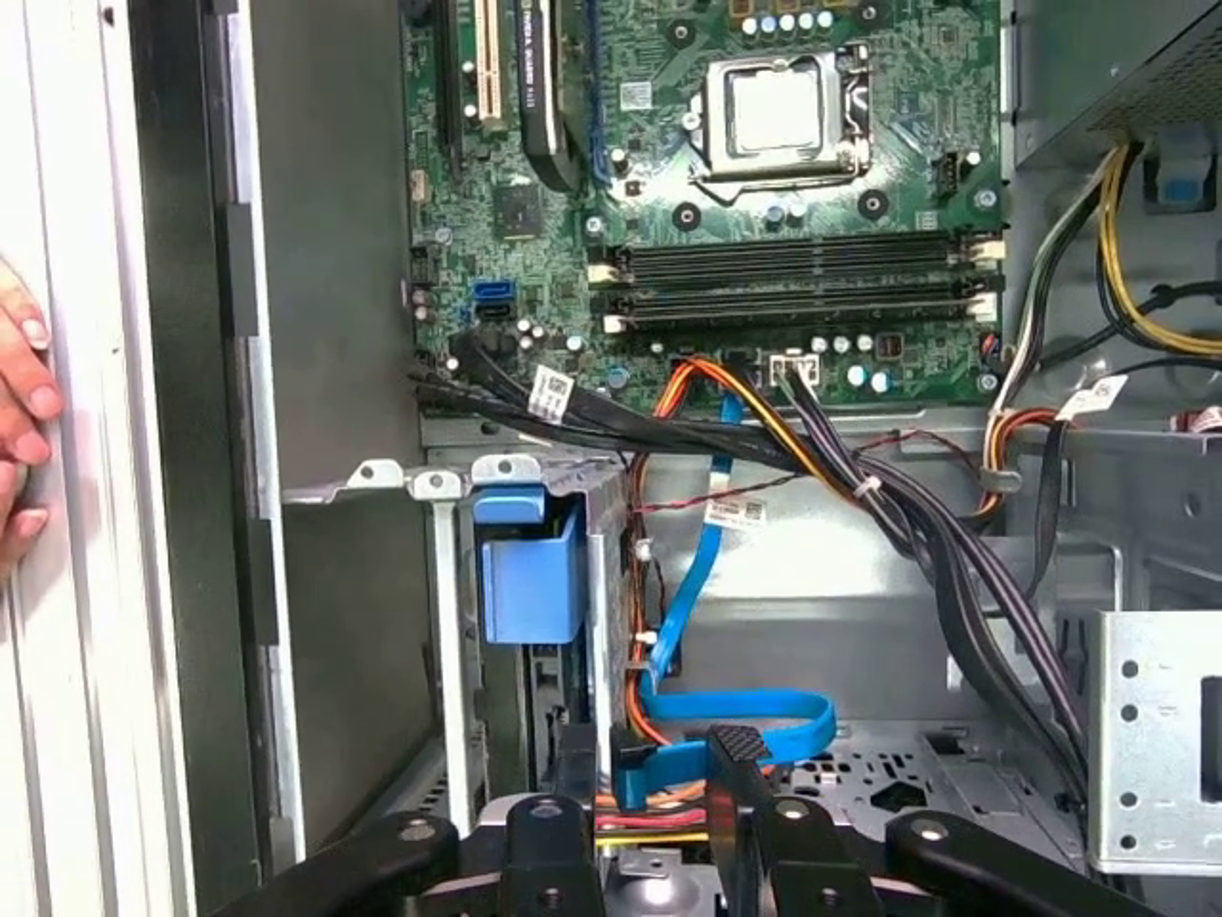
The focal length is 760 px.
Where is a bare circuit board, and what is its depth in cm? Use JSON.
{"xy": [753, 182], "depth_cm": 31.0}
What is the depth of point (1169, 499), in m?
0.198
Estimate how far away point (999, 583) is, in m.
0.234
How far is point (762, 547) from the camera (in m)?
0.340
